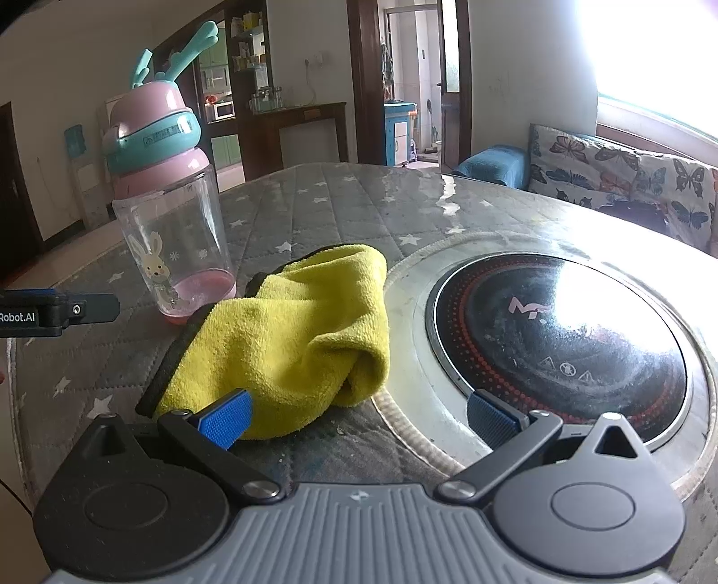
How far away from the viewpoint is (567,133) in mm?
1426

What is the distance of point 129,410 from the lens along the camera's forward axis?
193 mm

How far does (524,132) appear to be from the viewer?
68.31 inches

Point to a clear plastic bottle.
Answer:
(175, 243)

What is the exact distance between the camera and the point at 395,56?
3481 millimetres

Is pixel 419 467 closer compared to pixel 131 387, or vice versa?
pixel 419 467

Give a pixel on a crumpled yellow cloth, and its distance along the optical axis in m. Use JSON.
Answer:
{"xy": [292, 333], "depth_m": 0.213}

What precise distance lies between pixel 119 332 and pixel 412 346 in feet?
0.902

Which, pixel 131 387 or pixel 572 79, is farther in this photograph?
pixel 572 79

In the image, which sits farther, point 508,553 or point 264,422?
point 264,422

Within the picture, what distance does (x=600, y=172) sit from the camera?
1.326 meters

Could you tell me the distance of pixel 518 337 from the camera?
241mm

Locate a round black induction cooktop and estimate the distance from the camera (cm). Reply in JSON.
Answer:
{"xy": [557, 346], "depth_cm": 22.8}

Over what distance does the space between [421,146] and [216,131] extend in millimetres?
2685

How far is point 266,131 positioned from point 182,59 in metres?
2.003

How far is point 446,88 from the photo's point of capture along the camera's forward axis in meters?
2.493

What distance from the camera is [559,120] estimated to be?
154.9 centimetres

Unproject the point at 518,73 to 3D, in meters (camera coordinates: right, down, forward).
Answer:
(0.997, -1.492, 1.524)

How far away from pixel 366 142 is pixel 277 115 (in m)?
0.886

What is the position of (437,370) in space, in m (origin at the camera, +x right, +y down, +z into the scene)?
(0.053, 0.039, 0.220)
